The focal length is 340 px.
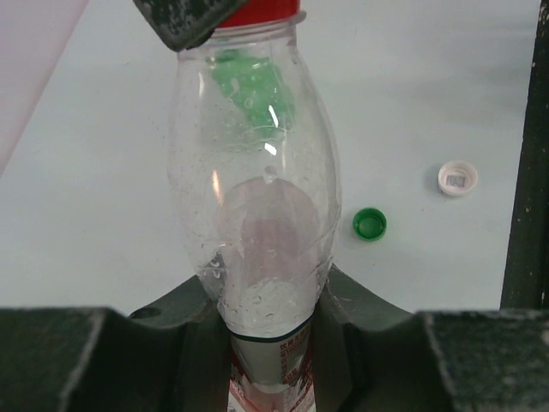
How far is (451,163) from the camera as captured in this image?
0.298m

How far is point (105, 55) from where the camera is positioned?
544mm

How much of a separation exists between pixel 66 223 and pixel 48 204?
0.181 feet

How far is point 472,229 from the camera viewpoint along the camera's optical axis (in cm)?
28.4

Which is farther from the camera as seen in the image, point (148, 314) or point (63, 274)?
point (63, 274)

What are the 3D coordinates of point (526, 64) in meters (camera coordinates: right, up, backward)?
(0.235, 0.136, -0.314)

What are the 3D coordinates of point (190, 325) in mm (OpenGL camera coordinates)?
(-17, -23, -66)

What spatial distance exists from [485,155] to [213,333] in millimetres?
306

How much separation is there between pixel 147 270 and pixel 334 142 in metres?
0.253

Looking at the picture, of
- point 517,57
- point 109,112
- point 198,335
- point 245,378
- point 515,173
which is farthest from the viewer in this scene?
point 109,112

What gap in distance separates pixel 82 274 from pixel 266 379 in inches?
15.54

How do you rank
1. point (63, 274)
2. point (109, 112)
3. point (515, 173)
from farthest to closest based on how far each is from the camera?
point (109, 112) > point (63, 274) > point (515, 173)

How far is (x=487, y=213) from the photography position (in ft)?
0.934

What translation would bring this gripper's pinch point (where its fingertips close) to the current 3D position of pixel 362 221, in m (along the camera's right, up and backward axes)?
(0.081, 0.005, -0.165)

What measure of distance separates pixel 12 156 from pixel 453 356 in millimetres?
689

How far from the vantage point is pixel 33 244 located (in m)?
0.462

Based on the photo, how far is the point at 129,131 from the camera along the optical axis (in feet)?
1.531

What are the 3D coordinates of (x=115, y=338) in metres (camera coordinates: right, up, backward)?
(-0.020, -0.016, -0.041)

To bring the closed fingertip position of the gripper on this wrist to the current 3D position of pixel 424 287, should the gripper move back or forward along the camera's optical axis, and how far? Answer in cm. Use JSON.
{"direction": "forward", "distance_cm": 13.4}

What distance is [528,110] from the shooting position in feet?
0.999

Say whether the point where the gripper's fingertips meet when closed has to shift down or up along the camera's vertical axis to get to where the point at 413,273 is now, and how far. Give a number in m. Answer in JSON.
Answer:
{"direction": "down", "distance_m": 0.038}

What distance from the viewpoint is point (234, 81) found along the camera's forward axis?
2.85 inches

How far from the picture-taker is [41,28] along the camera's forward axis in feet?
1.840

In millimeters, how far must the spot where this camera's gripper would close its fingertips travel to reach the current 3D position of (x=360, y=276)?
177

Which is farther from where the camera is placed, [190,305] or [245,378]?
[245,378]

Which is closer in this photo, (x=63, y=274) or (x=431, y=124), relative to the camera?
(x=431, y=124)

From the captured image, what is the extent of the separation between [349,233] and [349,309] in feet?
0.809
